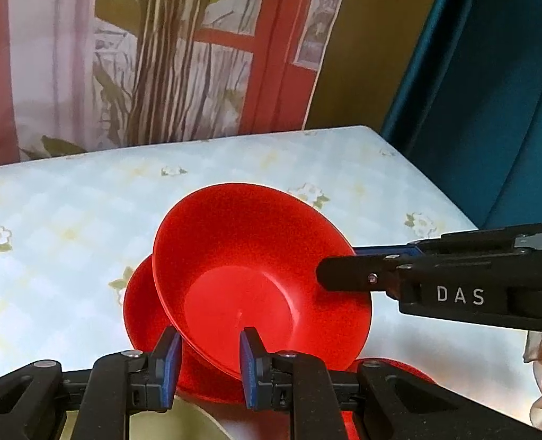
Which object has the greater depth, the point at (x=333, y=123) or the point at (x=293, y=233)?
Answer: My answer is the point at (x=333, y=123).
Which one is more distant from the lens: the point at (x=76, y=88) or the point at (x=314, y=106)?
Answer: The point at (x=314, y=106) sits farther back.
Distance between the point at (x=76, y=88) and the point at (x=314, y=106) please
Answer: approx 33.4 cm
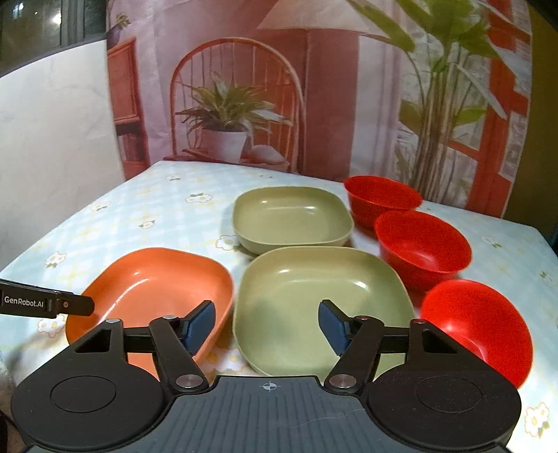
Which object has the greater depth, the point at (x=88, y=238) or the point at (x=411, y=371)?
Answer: My answer is the point at (x=88, y=238).
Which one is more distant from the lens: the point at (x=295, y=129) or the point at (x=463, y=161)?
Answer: The point at (x=295, y=129) sits farther back.
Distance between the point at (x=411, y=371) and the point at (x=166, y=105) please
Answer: approx 83.4 cm
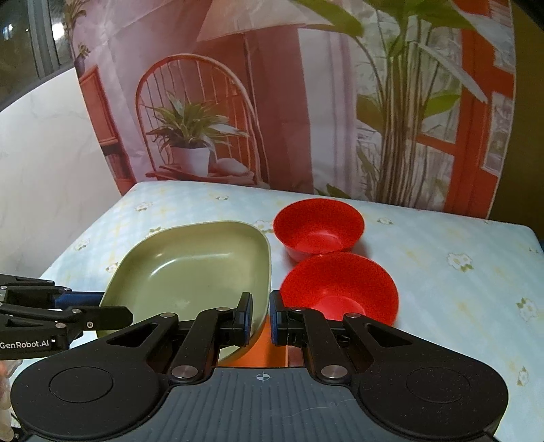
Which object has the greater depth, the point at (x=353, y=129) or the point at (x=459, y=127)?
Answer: My answer is the point at (x=353, y=129).
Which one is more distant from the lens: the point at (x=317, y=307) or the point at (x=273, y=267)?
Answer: The point at (x=273, y=267) sits farther back.
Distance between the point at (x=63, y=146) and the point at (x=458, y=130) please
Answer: approx 133.2 cm
